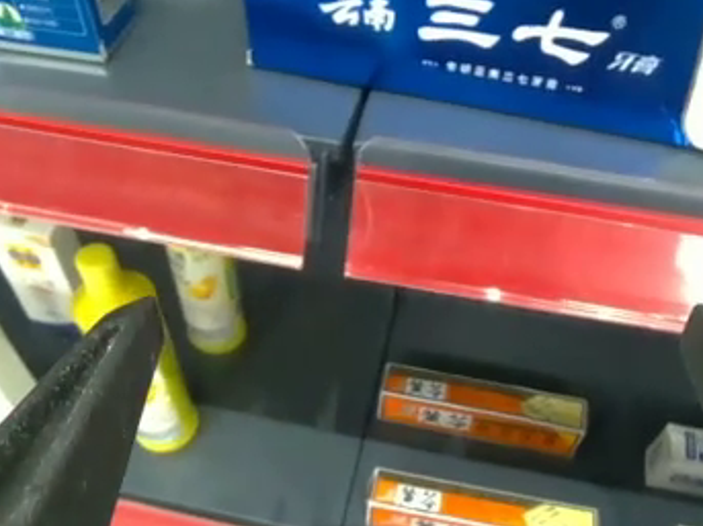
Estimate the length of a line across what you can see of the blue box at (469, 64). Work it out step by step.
Physical size ≈ 15.7 cm
Edge pixels: (255, 64), (697, 64)
Apparent size = 697 - 255 = 442 px
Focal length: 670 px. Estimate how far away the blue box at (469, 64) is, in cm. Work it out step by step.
Distance = focal length × physical size / apparent size = 670 × 15.7 / 442 = 23.8 cm
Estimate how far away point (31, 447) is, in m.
0.091
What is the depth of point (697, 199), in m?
0.223
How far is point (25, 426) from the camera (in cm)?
9.1
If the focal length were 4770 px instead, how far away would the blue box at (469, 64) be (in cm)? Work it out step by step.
Distance = focal length × physical size / apparent size = 4770 × 15.7 / 442 = 169.4 cm
